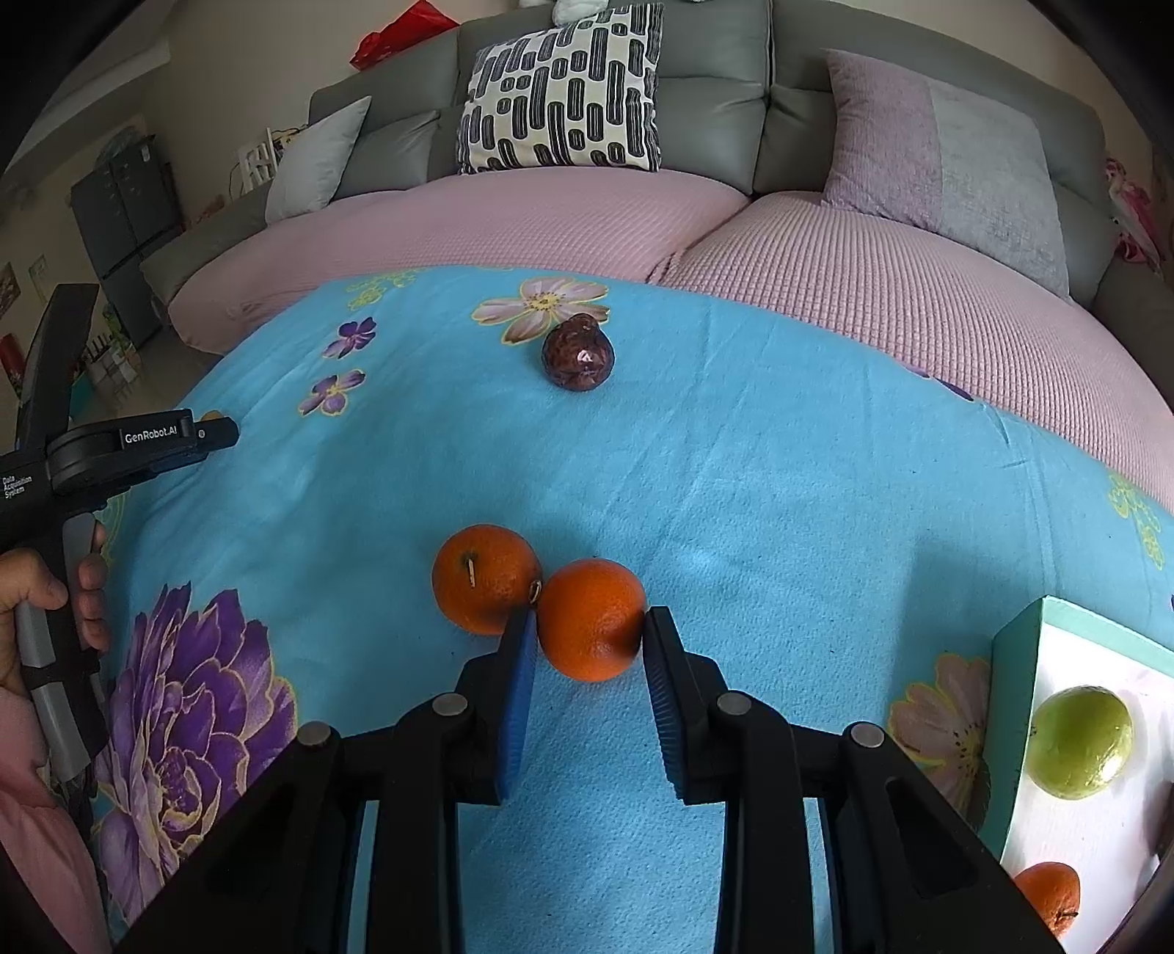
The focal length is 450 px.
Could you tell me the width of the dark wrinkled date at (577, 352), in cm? Roughly 3.4 centimetres.
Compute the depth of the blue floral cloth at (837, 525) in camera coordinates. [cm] 15.2 centimetres or so.
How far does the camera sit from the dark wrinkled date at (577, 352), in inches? Depth: 7.7 inches.
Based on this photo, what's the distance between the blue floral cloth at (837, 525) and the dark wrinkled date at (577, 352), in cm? Looks like 13.3 centimetres.
